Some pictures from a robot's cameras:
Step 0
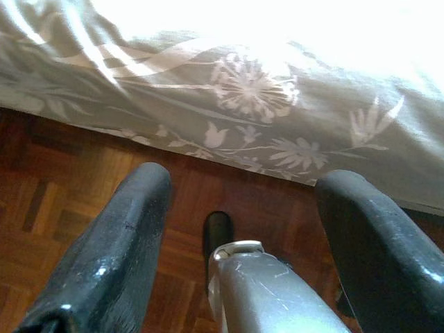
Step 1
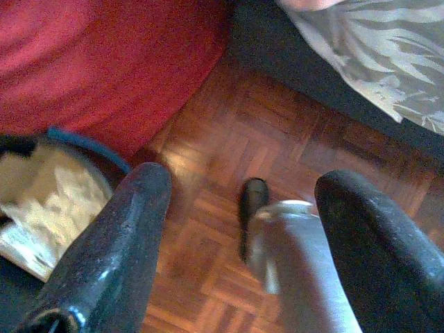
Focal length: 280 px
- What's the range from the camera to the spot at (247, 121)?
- 64.9 cm
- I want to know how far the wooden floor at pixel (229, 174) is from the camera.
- 65.3 cm
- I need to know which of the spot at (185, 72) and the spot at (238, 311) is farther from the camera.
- the spot at (238, 311)
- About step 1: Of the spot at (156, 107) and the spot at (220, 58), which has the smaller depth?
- the spot at (156, 107)
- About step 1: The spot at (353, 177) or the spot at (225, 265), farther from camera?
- the spot at (225, 265)
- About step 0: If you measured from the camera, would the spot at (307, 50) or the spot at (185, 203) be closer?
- the spot at (307, 50)
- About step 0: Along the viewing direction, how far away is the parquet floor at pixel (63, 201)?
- 67.8 cm
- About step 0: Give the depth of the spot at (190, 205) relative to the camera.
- 66.9 cm
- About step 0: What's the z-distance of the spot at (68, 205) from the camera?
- 67.6 cm
